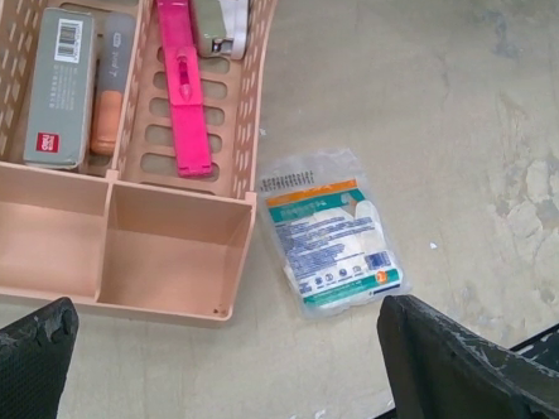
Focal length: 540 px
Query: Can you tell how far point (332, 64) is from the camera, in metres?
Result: In camera coordinates, point (332, 64) has a depth of 0.474 metres.
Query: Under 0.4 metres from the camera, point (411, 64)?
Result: no
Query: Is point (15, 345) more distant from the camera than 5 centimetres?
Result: yes
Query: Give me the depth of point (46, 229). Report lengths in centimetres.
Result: Measured from the camera, point (46, 229) is 34.2 centimetres away.
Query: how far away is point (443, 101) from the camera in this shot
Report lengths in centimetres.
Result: Point (443, 101) is at a depth of 49.2 centimetres.
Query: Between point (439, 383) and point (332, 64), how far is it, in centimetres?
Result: Point (332, 64) and point (439, 383) are 39.2 centimetres apart.
